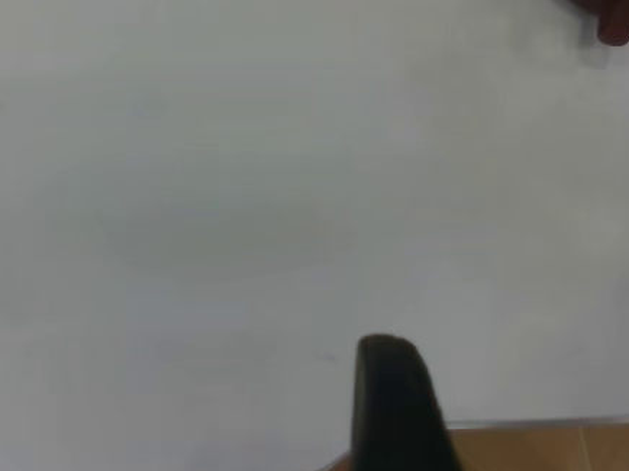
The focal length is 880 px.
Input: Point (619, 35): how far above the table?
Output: 2.2 centimetres
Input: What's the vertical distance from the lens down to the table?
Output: 47.1 centimetres
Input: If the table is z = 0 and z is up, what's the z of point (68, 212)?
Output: 0.0 centimetres
